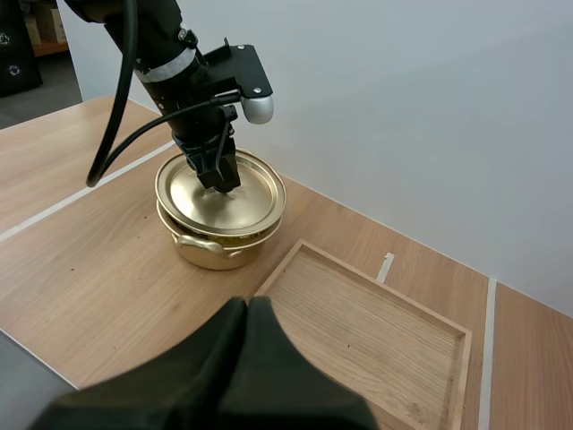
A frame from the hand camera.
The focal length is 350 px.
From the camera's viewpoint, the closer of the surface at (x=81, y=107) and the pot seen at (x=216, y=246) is the pot seen at (x=216, y=246).
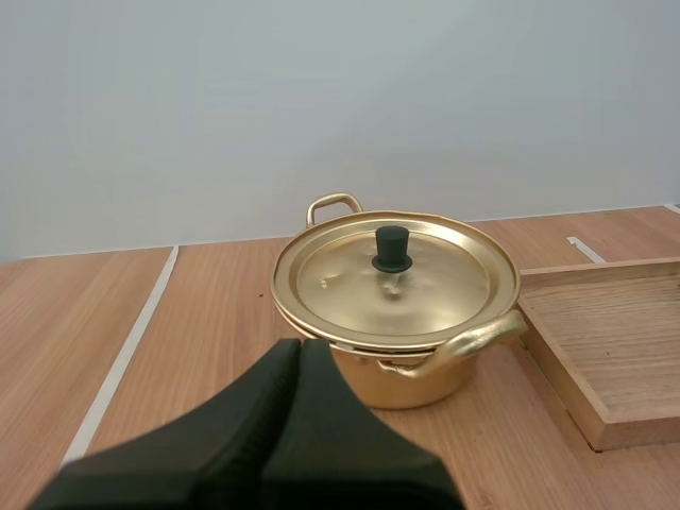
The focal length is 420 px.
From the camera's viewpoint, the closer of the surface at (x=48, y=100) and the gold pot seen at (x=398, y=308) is the gold pot seen at (x=398, y=308).
